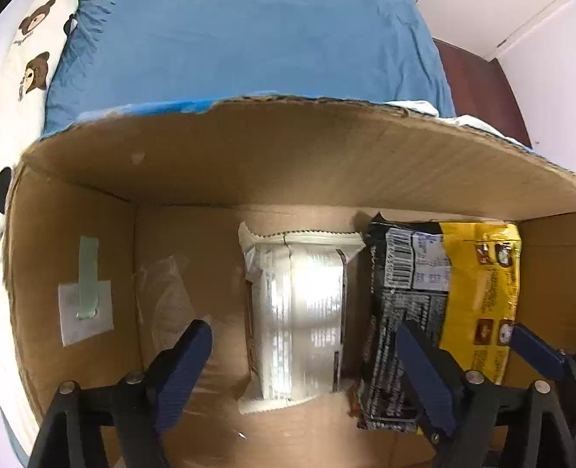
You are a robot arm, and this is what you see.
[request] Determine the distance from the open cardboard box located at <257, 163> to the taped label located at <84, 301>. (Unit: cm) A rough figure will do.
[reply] 11 centimetres.
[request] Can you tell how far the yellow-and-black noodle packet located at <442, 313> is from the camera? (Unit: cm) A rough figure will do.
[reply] 13 centimetres.
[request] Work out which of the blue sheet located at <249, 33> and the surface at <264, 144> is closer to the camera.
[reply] The surface at <264, 144>.
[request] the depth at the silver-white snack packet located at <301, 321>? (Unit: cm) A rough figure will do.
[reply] 13 centimetres.
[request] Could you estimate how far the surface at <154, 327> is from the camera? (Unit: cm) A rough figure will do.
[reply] 15 centimetres.
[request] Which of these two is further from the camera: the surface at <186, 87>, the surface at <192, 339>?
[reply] The surface at <186, 87>.
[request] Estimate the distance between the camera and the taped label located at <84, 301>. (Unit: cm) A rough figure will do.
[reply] 10 centimetres.
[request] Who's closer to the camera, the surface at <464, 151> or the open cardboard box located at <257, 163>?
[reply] The surface at <464, 151>.
